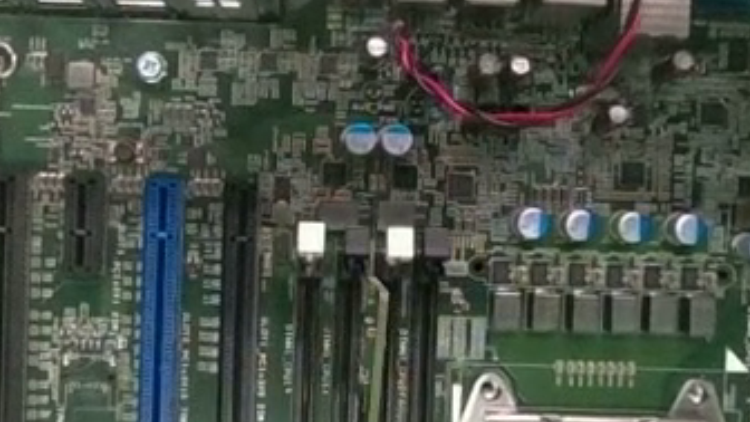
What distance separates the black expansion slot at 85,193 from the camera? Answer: About 8.8 inches.
